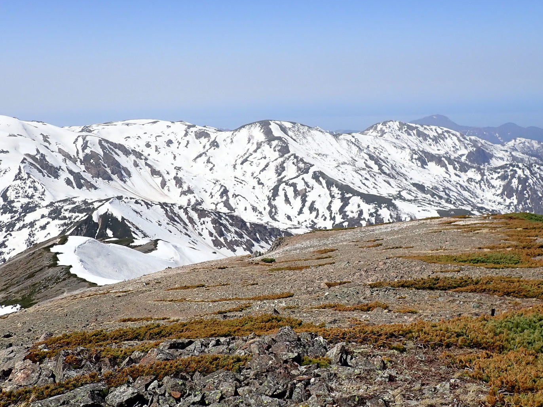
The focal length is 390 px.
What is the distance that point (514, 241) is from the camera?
4744 cm

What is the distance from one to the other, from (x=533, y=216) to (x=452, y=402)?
63.4m

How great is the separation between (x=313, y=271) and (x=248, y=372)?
2842cm

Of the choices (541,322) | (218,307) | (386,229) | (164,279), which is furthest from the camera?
(386,229)

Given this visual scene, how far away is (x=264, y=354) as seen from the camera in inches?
656

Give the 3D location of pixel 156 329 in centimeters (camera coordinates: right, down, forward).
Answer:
(-737, 802, 2506)

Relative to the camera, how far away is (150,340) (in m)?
23.0

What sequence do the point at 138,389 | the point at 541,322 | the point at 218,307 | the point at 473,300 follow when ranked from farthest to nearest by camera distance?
the point at 218,307 > the point at 473,300 > the point at 541,322 > the point at 138,389

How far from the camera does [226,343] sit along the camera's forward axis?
19798mm

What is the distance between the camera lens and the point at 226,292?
38.6 meters

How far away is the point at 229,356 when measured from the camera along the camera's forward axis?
1719 centimetres

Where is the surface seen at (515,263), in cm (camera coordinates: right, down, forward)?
(2181, 530, 3651)

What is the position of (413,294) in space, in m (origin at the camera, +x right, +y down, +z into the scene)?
(10.19, 6.51, 29.22)

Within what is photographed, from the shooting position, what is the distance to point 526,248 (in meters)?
43.1

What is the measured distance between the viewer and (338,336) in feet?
62.3

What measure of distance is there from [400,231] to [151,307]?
159 feet

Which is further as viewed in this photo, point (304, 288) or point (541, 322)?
point (304, 288)

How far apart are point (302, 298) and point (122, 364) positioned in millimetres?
16529

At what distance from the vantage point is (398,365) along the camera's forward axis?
51.9 feet

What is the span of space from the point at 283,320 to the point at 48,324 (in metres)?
20.7

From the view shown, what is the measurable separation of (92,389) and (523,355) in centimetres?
1604

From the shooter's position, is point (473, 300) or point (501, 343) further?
point (473, 300)

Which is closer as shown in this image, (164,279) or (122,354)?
(122,354)
